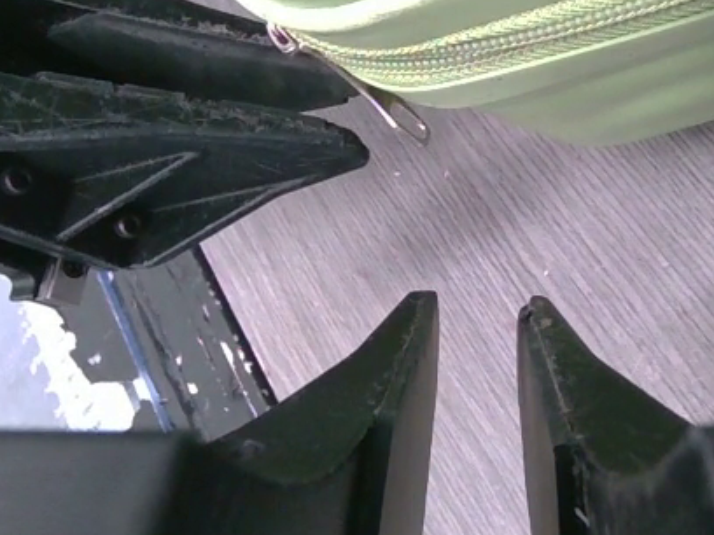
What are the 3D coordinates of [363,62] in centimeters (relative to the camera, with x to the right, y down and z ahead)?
(0.2, -3.9, 14.4)

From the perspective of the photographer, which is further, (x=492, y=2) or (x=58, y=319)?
(x=58, y=319)

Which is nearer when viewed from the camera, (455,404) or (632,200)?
(632,200)

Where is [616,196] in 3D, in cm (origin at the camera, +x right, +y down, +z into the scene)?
(8.7, -2.4, 24.3)

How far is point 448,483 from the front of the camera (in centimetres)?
28.3

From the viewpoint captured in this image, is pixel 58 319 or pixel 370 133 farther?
pixel 58 319

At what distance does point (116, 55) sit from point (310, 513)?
6.14 inches

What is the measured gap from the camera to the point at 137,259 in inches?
8.30

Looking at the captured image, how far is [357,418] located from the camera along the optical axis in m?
0.087

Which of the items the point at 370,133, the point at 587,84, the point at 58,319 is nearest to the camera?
the point at 587,84

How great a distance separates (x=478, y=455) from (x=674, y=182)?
120 millimetres

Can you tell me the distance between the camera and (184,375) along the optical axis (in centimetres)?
38.1

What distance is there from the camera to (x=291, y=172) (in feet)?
0.604

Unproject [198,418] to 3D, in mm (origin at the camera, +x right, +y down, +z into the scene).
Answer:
(-71, 70, 376)

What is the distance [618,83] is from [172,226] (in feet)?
0.388

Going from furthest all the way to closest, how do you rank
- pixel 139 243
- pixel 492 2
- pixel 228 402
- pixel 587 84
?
pixel 228 402 > pixel 139 243 > pixel 587 84 > pixel 492 2

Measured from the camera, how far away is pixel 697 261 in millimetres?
225

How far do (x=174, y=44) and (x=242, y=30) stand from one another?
0.015 meters

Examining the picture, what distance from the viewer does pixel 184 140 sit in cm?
16.9

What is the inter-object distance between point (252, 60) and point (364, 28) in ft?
0.202

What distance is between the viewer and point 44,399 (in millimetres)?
451

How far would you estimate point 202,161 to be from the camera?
17.9 centimetres
